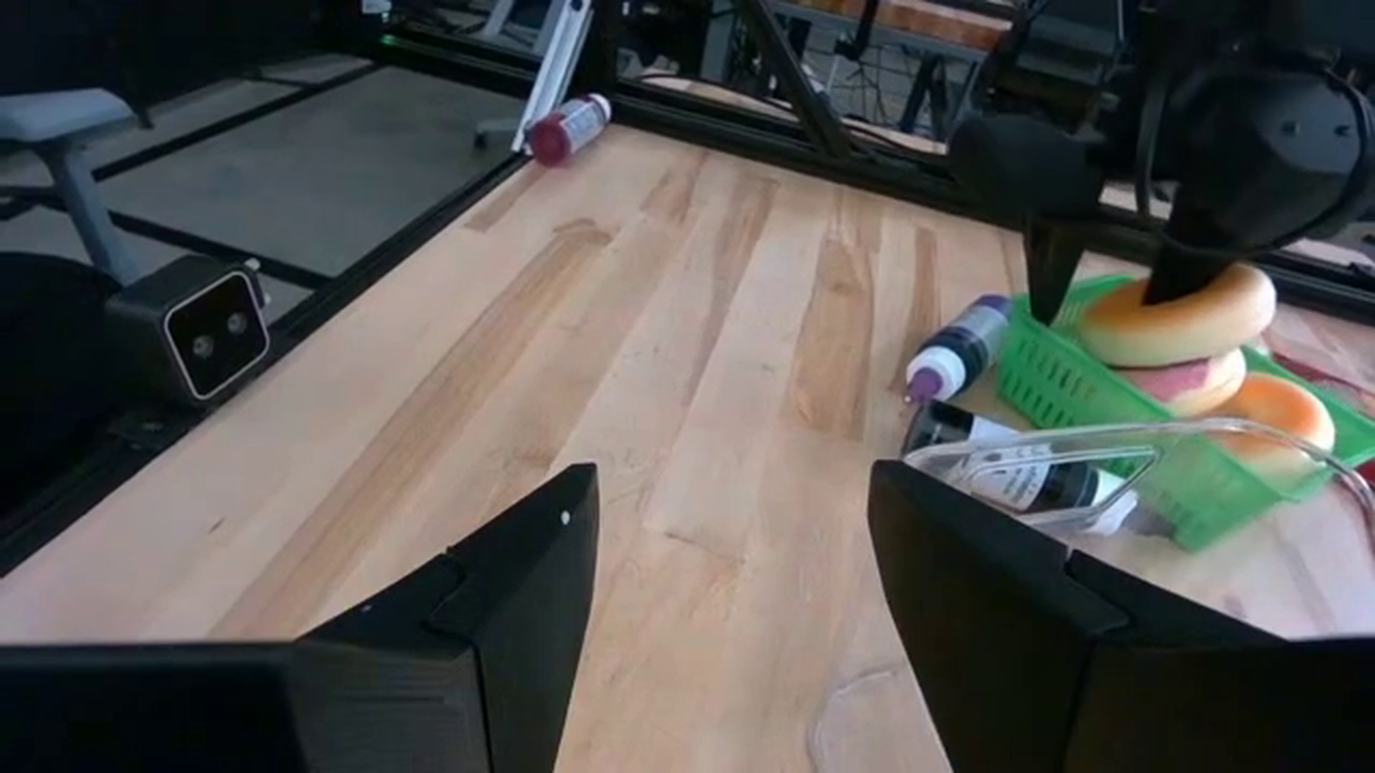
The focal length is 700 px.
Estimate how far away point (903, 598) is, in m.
0.093
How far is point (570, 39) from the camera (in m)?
0.562
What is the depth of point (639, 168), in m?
0.564
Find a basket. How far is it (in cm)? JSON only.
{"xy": [1058, 385], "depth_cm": 36.0}
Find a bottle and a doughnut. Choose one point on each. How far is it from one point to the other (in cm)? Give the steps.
Bottle: pixel (957, 353), depth ≈ 37.3 cm
Doughnut: pixel (1195, 325), depth ≈ 32.5 cm
Gap in the image plane ≈ 9.5 cm
Depth gap = 37.3 - 32.5 = 4.8 cm
Total distance = sqrt(gap in the image plane^2 + depth gap^2) = sqrt(9.5^2 + 4.8^2) = 10.6 cm
